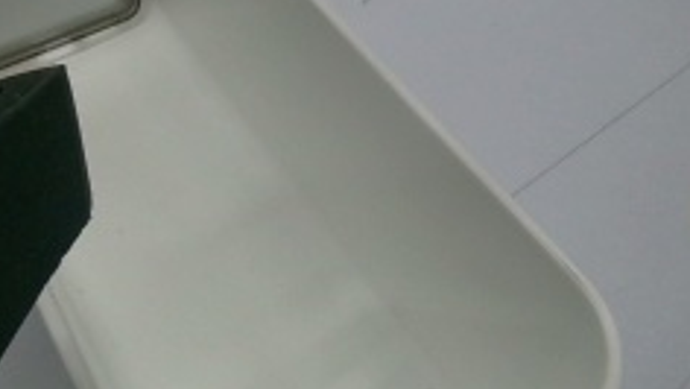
Question: how far away is the point at x=600, y=48 from the camera in this shot
Tell me briefly.
Answer: About 31.5 centimetres from the camera.

Question: Judging from the image, how far is the point at x=197, y=381 from the point at x=600, y=48? Tell me briefly.
Answer: Estimated: 24.7 centimetres.

Question: Say whether the point at x=197, y=381 sits closer to the lens than the point at x=16, y=39 does. Yes or no?
Answer: yes

